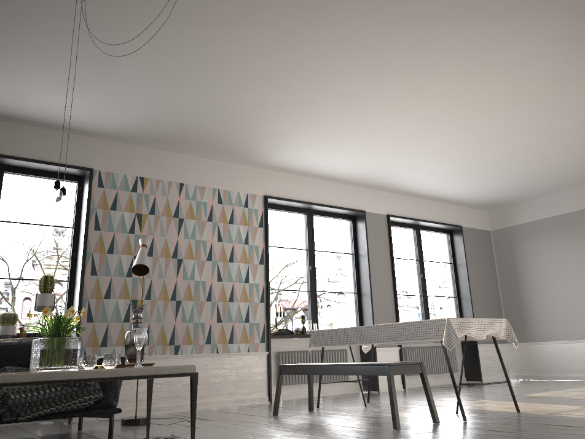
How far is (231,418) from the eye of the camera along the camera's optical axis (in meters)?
5.26

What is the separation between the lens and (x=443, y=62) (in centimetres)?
479

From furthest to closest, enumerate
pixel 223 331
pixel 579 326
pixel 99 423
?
pixel 579 326
pixel 223 331
pixel 99 423

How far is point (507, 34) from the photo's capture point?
4371 mm

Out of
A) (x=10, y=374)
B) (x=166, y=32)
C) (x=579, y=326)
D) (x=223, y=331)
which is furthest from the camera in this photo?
(x=579, y=326)

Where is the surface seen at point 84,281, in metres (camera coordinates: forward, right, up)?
(5.85, -2.20, -0.66)

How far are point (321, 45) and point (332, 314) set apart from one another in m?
43.5

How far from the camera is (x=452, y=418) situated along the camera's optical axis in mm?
4558

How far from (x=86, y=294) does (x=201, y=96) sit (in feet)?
7.98

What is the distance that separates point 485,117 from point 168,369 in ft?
14.8

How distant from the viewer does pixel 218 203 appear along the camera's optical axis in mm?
6980

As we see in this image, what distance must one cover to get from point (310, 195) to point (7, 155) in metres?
3.92

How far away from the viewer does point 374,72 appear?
493 cm

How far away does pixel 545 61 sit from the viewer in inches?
190

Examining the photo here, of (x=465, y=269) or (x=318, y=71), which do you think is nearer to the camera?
(x=318, y=71)

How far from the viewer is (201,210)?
268 inches

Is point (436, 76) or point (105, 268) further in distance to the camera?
point (105, 268)

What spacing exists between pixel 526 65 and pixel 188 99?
323 centimetres

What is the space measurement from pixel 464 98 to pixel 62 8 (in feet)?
12.5

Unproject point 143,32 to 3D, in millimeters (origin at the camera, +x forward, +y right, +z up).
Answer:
(4201, -1173, 1466)

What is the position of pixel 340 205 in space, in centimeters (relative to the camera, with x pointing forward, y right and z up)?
(817, 72, 21)

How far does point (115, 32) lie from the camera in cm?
419
